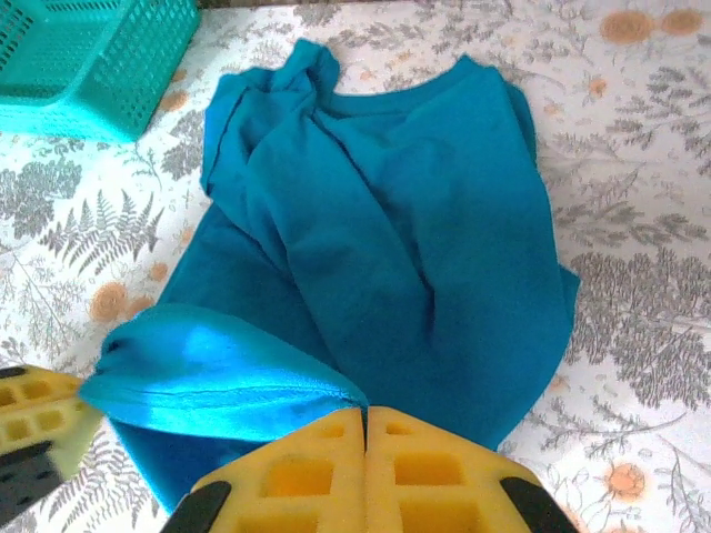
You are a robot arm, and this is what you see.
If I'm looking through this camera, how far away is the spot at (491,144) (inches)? 13.0 inches
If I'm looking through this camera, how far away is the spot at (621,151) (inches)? 13.1 inches
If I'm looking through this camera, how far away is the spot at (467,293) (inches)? 11.3 inches
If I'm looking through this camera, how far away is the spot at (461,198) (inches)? 12.7 inches
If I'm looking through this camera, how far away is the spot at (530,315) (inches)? 10.6 inches
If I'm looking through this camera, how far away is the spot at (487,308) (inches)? 11.0 inches
